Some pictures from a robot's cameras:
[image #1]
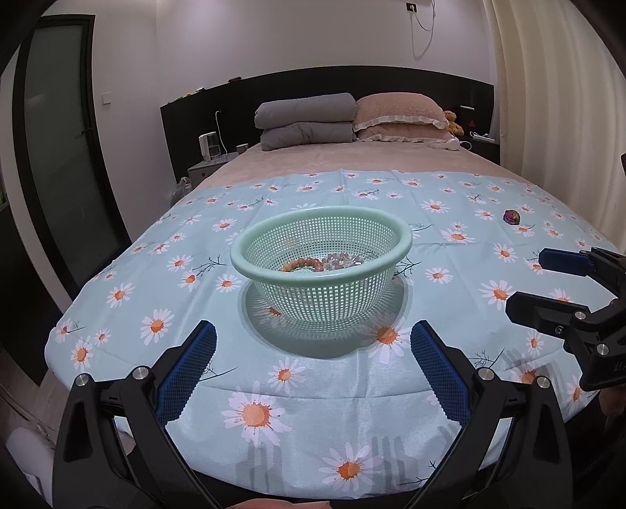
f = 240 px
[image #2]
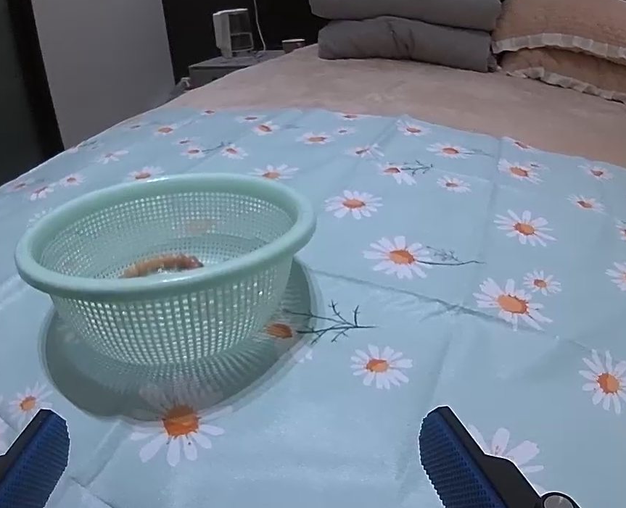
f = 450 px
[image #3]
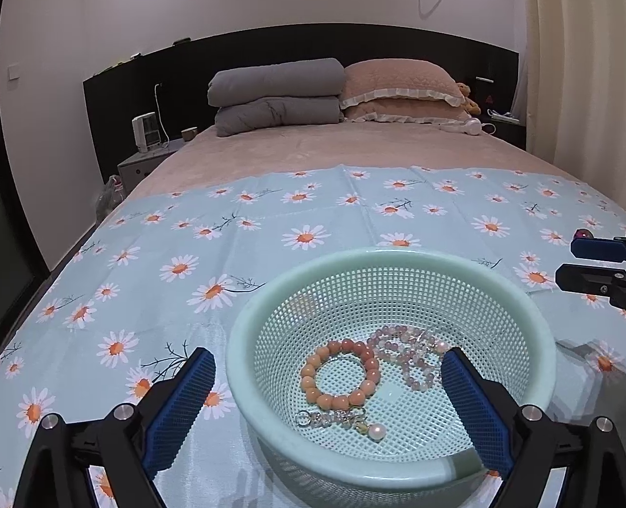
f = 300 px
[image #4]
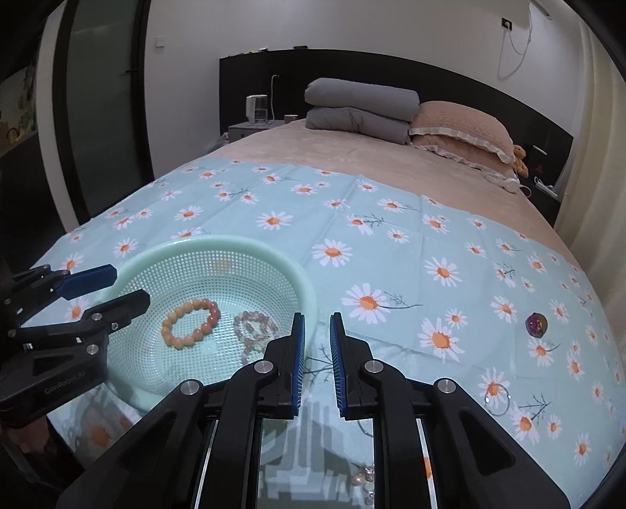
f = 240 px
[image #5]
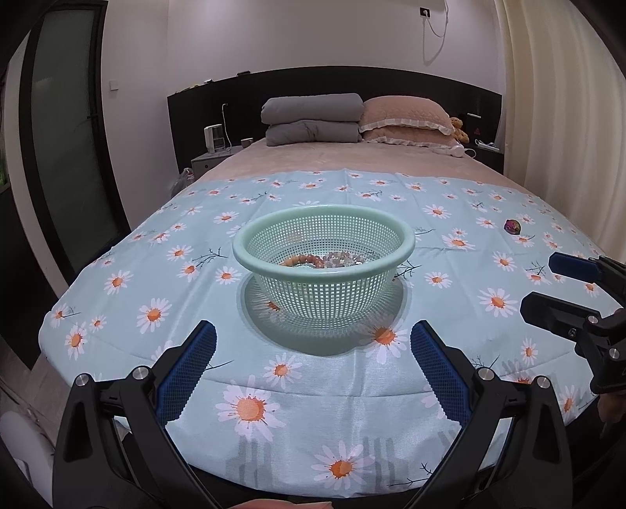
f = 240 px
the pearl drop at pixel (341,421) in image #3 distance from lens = 187 mm.
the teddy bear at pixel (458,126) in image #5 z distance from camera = 1468 mm.
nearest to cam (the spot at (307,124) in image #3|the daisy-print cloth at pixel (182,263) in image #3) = The daisy-print cloth at pixel (182,263) in image #3.
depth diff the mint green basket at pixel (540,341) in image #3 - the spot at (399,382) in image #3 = -77 mm.
